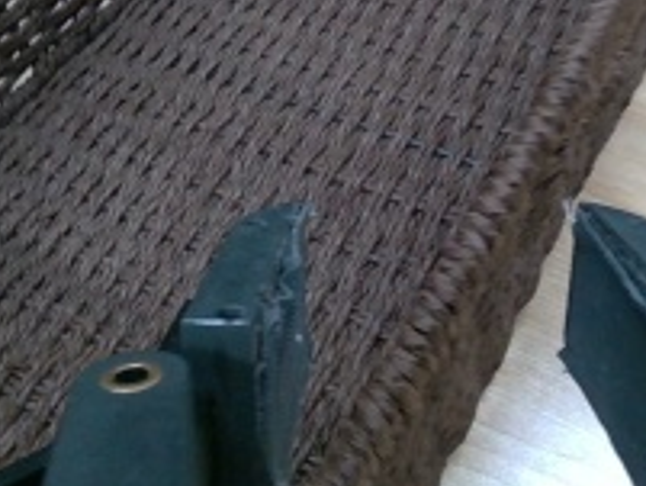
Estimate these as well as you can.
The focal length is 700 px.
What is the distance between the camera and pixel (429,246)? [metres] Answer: The camera is 0.26 metres from pixel (429,246).
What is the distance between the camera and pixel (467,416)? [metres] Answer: The camera is 0.21 metres from pixel (467,416).
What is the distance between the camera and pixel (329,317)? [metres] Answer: The camera is 0.25 metres from pixel (329,317).
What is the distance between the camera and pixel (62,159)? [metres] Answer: The camera is 0.31 metres from pixel (62,159).
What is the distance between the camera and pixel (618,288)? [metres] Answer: The camera is 0.08 metres from pixel (618,288).
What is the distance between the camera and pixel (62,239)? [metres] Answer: The camera is 0.29 metres from pixel (62,239).
